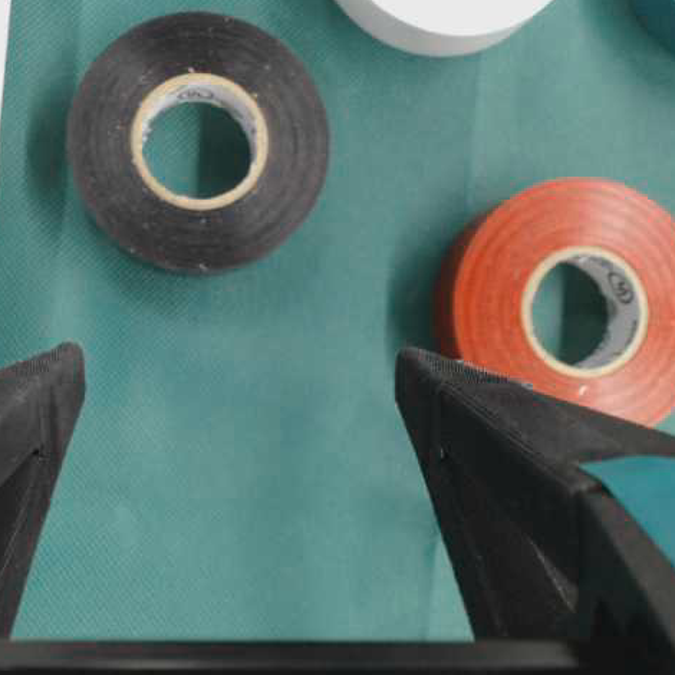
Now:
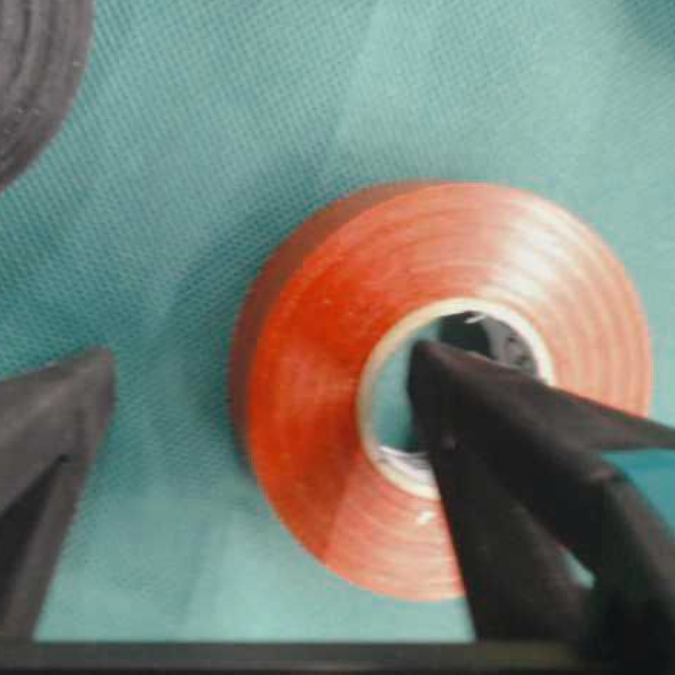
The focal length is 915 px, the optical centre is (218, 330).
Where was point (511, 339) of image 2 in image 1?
[611, 273]
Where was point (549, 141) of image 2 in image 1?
[603, 154]
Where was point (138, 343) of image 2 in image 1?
[377, 320]
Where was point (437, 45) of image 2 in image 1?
[518, 113]
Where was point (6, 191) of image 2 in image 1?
[287, 242]
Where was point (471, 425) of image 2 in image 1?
on the gripper
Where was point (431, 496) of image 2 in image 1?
[583, 375]
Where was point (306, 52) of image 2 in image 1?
[442, 132]
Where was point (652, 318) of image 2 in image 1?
out of view
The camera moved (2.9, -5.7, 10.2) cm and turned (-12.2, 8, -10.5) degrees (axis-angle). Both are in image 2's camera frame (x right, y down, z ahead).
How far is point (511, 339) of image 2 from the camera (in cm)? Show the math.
In image 1: (611, 273)
Lens distortion: small
With the camera's turn undone = (611, 273) rotated by (12.2, -8, 10.5) degrees = (497, 141)
Shift in y = 141 - 339 = -198 px
Pixels from centre = 141 - 330 = -189 px
Depth = (focal length * move down - pixels from centre * move ahead) / shift = (915 * (-5.7) - (-189) * 10.2) / (-198) = (-5215.5 - (-1927.8)) / (-198) = -3287.7 / (-198) = 16.6 cm
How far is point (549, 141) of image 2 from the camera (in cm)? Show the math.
In image 1: (603, 154)
Lens distortion: small
With the camera's turn undone = (603, 154) rotated by (12.2, -8, 10.5) degrees = (520, 20)
Shift in y = 20 - 141 = -121 px
Pixels from centre = 20 - 330 = -310 px
Depth = (focal length * move down - pixels from centre * move ahead) / shift = (915 * (-5.7) - (-310) * 10.2) / (-121) = (-5215.5 - (-3162)) / (-121) = -2053.5 / (-121) = 17.0 cm
